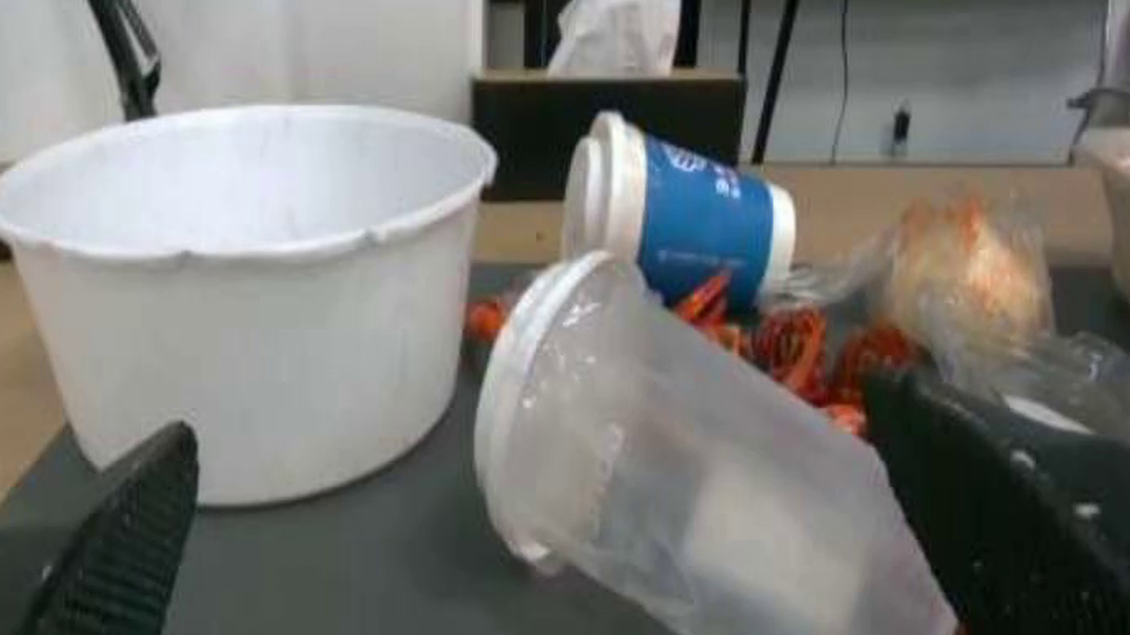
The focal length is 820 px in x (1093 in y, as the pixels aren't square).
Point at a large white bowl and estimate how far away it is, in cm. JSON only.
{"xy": [245, 273], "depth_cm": 28.3}
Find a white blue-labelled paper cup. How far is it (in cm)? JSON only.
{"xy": [657, 204], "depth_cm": 44.3}
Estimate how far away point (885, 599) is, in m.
0.210
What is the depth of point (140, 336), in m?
0.294
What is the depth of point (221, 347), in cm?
29.5
